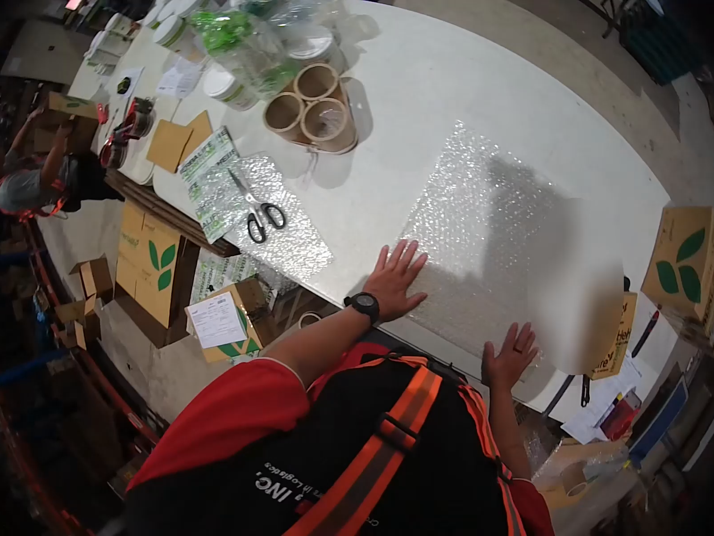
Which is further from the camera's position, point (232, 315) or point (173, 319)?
point (173, 319)

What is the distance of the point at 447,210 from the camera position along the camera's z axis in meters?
0.516

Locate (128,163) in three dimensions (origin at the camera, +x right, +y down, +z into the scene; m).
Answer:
(-0.831, -0.392, 0.690)

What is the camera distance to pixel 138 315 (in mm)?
1070

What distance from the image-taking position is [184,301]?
3.165 ft

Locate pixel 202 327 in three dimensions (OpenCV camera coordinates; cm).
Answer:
(-50.9, 19.5, 78.6)

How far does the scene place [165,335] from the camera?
1.062 meters

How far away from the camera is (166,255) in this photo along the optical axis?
850mm

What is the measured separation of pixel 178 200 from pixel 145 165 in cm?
26.2

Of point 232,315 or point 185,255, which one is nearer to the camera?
point 232,315

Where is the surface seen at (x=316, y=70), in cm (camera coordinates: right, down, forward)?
(-7.4, -39.2, 43.7)

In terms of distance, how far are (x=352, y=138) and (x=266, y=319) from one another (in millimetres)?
584

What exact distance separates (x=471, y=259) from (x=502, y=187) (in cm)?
16.6

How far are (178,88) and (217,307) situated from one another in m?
0.736

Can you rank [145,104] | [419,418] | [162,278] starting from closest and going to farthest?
[419,418] < [145,104] < [162,278]

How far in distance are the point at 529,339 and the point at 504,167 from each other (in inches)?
14.82

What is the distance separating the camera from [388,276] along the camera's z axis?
533 mm

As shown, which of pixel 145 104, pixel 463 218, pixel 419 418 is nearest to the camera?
pixel 419 418

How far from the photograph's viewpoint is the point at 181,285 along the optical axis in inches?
35.98

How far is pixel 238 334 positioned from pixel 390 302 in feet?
1.590

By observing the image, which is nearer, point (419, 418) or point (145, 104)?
point (419, 418)

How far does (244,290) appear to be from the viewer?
30.14 inches

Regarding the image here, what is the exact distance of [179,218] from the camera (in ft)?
2.275
